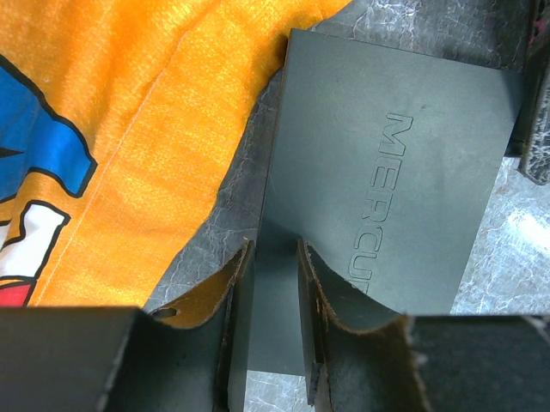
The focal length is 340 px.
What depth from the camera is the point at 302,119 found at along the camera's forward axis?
5.47 inches

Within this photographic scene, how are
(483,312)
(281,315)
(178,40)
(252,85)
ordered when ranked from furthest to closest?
(483,312), (281,315), (252,85), (178,40)

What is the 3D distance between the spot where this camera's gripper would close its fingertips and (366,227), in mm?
42

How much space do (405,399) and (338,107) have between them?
0.387 feet

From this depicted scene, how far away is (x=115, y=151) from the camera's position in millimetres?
128

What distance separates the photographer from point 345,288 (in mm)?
97

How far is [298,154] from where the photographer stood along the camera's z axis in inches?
5.61

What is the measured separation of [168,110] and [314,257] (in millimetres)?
78

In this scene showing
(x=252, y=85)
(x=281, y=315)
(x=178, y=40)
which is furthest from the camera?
(x=281, y=315)

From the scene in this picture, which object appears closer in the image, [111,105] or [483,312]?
[111,105]

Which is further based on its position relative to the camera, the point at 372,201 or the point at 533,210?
the point at 533,210

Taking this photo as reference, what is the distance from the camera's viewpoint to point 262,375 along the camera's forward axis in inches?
7.90

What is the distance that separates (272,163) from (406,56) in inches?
2.67

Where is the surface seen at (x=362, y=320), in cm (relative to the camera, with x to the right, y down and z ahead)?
(1.8, 2.4, 7.2)

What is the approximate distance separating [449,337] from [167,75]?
0.401 ft

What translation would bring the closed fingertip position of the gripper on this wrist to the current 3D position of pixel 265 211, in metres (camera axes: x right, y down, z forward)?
(-0.005, -0.017, 0.000)

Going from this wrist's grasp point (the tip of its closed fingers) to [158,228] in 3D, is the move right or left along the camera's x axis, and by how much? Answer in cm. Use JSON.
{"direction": "left", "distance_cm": 5.3}

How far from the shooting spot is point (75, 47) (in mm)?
116

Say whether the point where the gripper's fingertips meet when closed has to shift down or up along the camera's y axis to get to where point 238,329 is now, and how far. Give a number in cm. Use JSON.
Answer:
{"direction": "down", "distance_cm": 1.7}

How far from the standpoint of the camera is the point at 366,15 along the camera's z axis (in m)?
0.149

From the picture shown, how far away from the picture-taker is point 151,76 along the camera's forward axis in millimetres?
120

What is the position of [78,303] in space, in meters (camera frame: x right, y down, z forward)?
(-0.099, 0.048, 0.165)

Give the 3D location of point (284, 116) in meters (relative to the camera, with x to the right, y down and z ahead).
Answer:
(0.002, -0.038, 0.139)

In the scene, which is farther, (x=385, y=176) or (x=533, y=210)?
(x=533, y=210)

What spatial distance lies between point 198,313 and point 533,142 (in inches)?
5.62

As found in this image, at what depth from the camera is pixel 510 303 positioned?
0.635 ft
